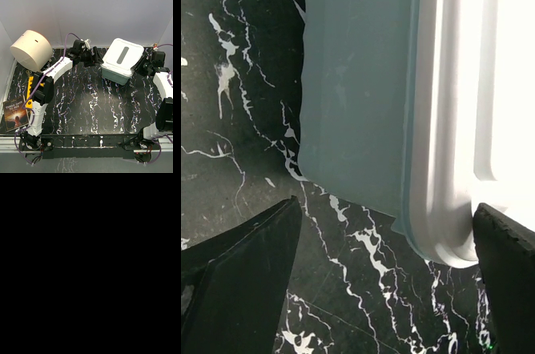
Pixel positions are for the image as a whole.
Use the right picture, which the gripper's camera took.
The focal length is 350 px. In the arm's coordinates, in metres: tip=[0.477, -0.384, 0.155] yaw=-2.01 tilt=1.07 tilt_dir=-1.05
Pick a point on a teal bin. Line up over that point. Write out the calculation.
Teal bin: at (353, 90)
Spot straight below the gripper: (383, 206)
Error right in the image ~ 0.021 m (measured in the arm's xy plane; from this camera angle, the point appears left of the landing spot)
Error up in the image ~ 0.055 m
Image right, in the arm's axes = (cos(yaw), sin(yaw)) = (cos(-2.01), sin(-2.01)) = (-0.425, -0.905)
Image up, in the arm's axes = (-sin(yaw), cos(yaw)) = (0.905, -0.425)
Move = error right * image right + error up * image up = 0.021 * (-0.425, -0.905) + 0.055 * (0.905, -0.425) = (0.041, -0.042) m
Target = tip + move = (0.477, -0.384) + (0.041, -0.042) = (0.518, -0.426) m
Length of the move = sqrt(0.041**2 + (-0.042)**2) = 0.059 m
Lined up to begin with (within 0.02 m)? 0.059 >= 0.02, so no
